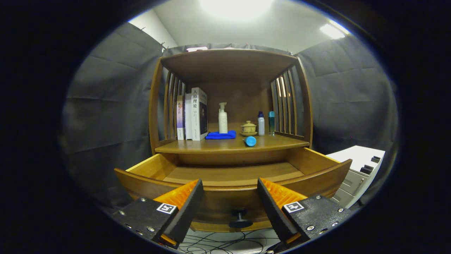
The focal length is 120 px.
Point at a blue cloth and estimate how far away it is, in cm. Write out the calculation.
Position in the image: (213, 135)
Edge pixels: (206, 135), (235, 134)
Size in the image = √((235 - 206)² + (135 - 134)²) = 29 px
True size ≈ 12.8 cm
Distance = focal length × true size / size in the image = 120 × 12.8 / 29 = 53.0 cm
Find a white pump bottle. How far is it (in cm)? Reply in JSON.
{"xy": [223, 114], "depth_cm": 54.8}
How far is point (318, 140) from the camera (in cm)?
95.7
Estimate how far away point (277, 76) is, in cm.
50.8
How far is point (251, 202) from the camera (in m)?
0.138
